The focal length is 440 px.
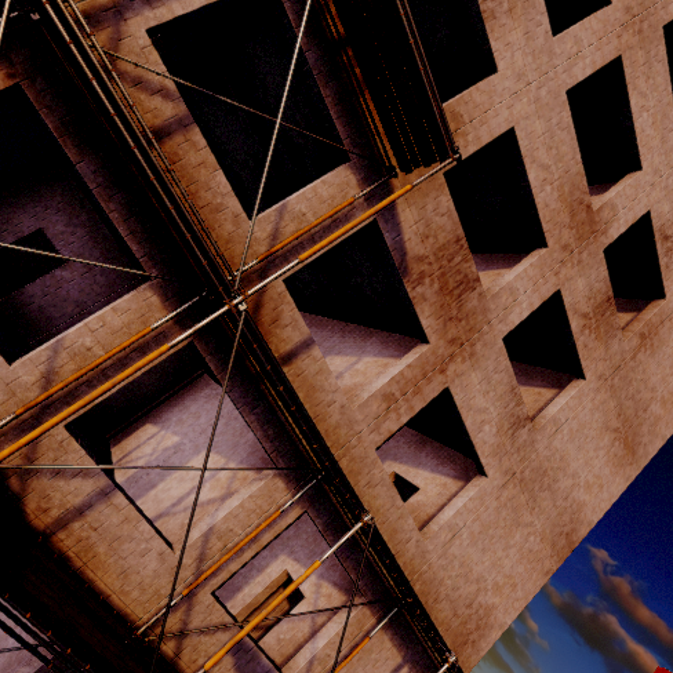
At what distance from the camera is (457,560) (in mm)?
10889

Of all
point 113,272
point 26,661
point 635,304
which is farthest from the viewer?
point 635,304

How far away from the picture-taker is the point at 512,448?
1128 cm

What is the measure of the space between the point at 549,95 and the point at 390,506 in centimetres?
955

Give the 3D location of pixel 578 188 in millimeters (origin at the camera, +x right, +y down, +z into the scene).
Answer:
(5707, -3530, 11018)

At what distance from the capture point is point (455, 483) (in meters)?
11.8

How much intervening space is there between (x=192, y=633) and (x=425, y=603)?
5551 millimetres

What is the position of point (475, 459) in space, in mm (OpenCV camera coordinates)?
(3294, 2976, 10967)

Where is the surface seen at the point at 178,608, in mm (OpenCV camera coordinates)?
(-2729, 4680, 7393)

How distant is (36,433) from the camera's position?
4.40 metres

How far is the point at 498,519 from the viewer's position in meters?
11.4

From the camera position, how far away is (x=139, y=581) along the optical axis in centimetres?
697

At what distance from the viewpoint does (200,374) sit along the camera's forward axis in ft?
48.8

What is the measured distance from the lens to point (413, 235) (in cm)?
873

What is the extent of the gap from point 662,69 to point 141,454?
55.8 feet

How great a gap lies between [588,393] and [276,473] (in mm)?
9139

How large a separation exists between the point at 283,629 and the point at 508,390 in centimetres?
769

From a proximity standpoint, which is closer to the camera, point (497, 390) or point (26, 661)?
point (26, 661)

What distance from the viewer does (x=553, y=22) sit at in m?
12.1

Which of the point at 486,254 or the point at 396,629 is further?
the point at 486,254

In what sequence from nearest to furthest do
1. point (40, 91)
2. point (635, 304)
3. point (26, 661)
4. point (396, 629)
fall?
1. point (40, 91)
2. point (26, 661)
3. point (396, 629)
4. point (635, 304)

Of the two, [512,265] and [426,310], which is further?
[512,265]

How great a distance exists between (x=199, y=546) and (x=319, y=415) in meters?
3.06
